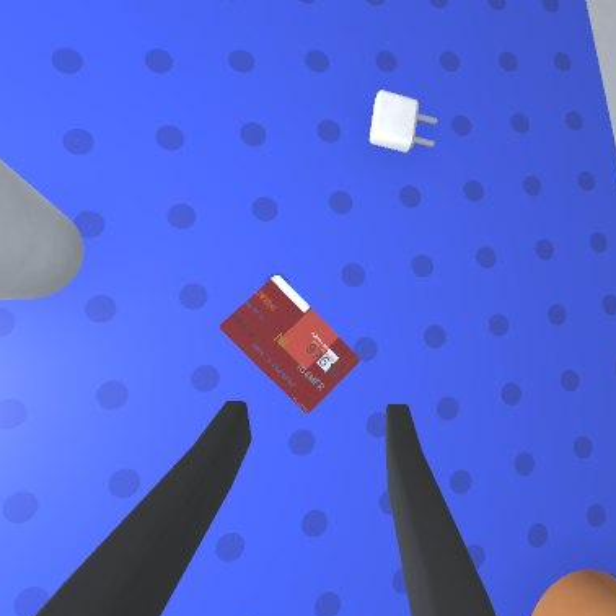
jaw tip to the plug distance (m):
0.232
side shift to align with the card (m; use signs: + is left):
+0.037
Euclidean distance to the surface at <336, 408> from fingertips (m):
0.135
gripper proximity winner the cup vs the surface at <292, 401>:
surface at <292, 401>
